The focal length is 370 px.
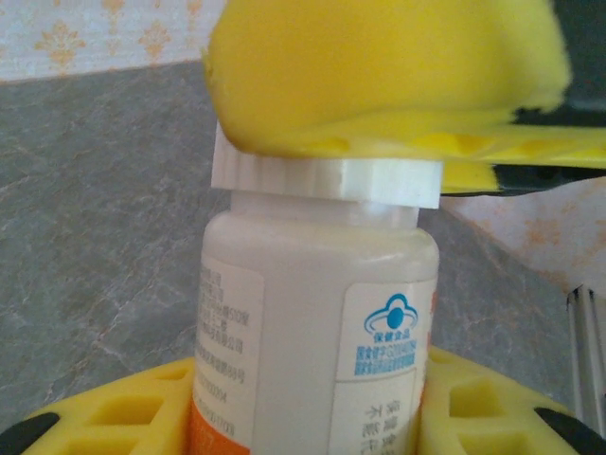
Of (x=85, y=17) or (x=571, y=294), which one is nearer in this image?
(x=85, y=17)

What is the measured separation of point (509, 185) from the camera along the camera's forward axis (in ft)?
0.304

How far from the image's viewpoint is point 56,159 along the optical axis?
36.7 centimetres

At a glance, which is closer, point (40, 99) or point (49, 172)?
point (49, 172)

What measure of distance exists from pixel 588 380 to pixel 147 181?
560 mm

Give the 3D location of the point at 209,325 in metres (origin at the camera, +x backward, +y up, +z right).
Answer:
(-0.062, -0.016, -0.015)

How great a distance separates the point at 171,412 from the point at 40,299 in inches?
10.50

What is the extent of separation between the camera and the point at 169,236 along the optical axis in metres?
0.355

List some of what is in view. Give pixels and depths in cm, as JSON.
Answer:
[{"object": "white pill bottle", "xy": [312, 322], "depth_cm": 5.3}]

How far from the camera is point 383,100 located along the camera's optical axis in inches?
1.52

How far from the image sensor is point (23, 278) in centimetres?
27.6

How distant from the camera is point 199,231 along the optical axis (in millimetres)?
373

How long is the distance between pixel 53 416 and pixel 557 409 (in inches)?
3.23

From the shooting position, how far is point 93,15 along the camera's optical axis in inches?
18.10

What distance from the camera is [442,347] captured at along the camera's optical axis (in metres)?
0.389

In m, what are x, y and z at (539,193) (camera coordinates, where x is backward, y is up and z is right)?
(-0.581, 0.054, 0.379)

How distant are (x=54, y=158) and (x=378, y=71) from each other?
418mm

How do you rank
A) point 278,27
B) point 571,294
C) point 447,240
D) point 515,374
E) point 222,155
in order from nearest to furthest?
1. point 278,27
2. point 222,155
3. point 515,374
4. point 447,240
5. point 571,294
